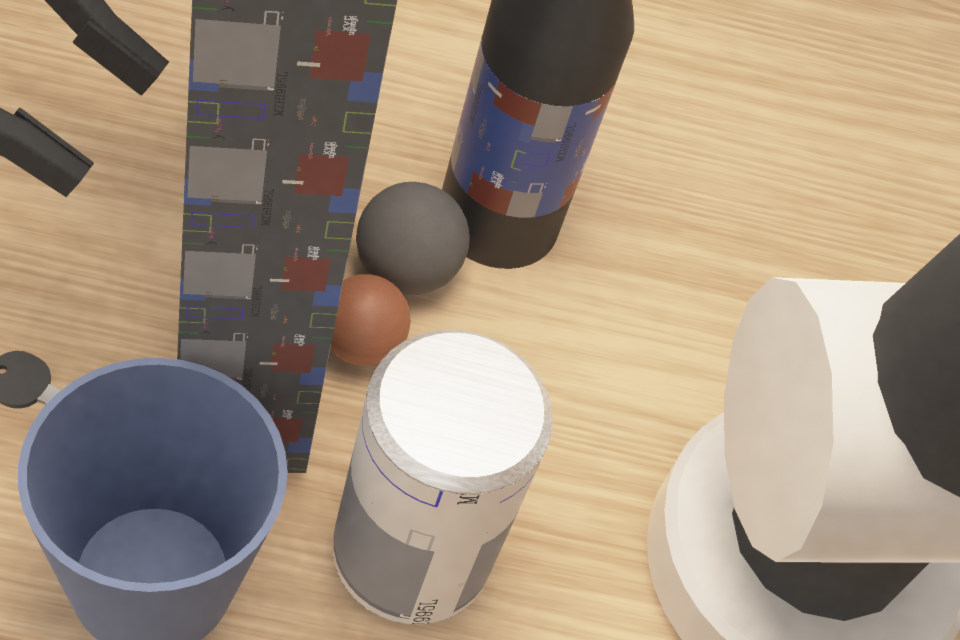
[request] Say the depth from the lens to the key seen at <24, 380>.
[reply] 63.7 centimetres
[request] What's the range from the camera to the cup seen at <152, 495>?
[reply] 60.8 centimetres
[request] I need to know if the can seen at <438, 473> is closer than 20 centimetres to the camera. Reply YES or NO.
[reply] NO
